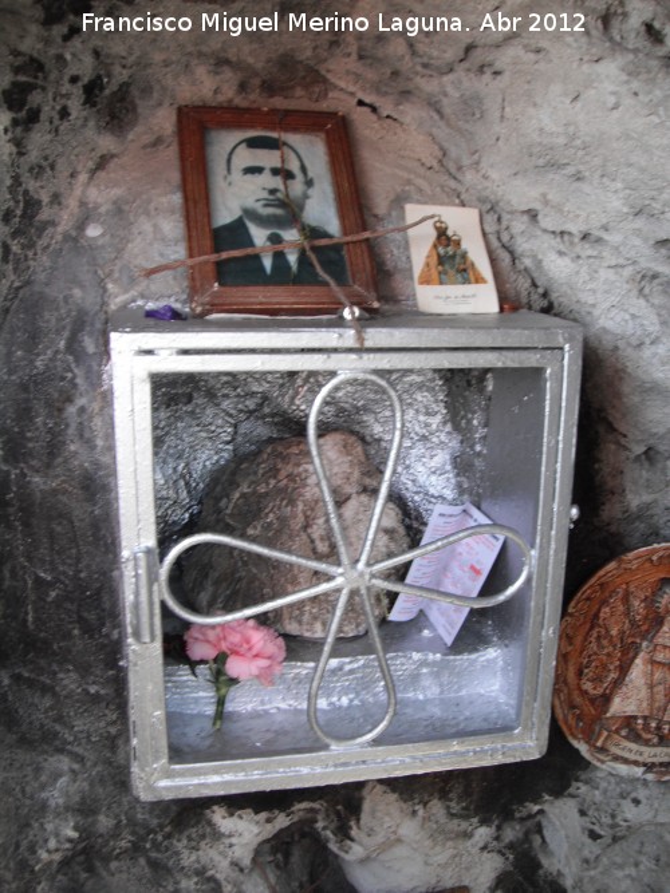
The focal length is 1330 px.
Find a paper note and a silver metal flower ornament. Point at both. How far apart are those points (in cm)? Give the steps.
Paper note: at (449, 569), depth ≈ 107.0 cm
Silver metal flower ornament: at (349, 565), depth ≈ 94.3 cm
Offset in the image plane ≈ 8.4 cm
Depth offset = 107.0 - 94.3 = 12.7 cm
Distance = sqrt(offset in the image plane^2 + depth offset^2) = sqrt(8.4^2 + 12.7^2) = 15.2 cm
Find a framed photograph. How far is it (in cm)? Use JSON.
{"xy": [271, 212], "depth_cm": 99.0}
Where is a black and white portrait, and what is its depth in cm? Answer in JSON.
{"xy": [272, 206], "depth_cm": 99.2}
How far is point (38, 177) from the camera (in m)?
0.975
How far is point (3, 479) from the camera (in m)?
0.993
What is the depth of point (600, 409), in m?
1.055
